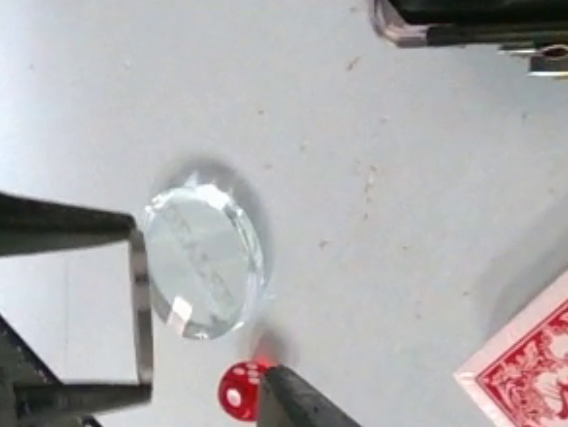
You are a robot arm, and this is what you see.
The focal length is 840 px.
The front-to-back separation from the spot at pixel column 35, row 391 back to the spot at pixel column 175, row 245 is 16.3 cm.
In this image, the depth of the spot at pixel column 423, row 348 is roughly 28.7 cm.
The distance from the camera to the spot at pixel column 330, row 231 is 30.2 cm.
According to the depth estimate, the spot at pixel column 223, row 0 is 31.5 cm from the camera.
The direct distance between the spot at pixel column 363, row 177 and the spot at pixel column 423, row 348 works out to 6.0 cm.
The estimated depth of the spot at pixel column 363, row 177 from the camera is 29.1 cm.
